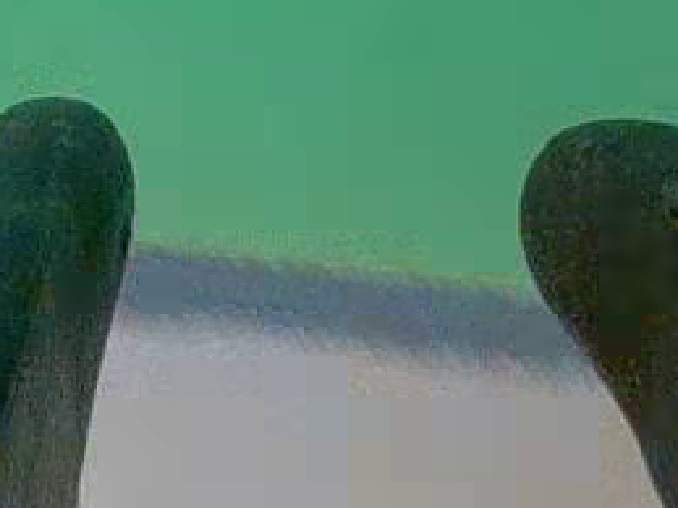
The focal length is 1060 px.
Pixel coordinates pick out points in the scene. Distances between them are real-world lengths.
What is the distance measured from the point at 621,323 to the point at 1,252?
5.1 centimetres

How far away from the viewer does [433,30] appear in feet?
0.752

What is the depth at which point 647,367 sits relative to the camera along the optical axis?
88 millimetres

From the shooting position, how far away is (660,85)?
22.3 centimetres

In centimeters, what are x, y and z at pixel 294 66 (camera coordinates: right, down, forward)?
(-1.0, -4.4, 24.5)

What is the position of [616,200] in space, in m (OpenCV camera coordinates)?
(0.022, -0.004, 0.086)

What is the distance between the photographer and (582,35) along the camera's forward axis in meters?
0.220

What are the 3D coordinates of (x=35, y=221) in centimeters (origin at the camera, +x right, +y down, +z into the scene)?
(-2.1, -0.2, 7.1)

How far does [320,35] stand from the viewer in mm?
238

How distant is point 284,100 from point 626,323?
171 millimetres

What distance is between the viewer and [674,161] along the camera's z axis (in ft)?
0.269

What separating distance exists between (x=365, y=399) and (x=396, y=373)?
18mm

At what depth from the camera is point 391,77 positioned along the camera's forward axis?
0.239m

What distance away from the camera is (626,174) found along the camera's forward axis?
0.085 meters

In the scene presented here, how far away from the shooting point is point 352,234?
0.906 ft

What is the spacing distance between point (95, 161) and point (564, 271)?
0.143ft
